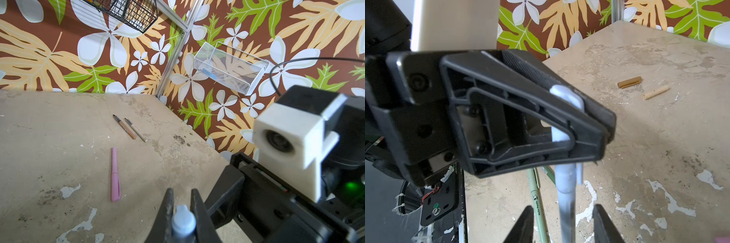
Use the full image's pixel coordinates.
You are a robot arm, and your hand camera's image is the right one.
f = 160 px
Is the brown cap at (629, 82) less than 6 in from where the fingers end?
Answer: Nope
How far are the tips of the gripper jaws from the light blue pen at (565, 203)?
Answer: That's about 0.007 m.
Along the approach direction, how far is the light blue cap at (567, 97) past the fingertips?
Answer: Approximately 0.011 m.
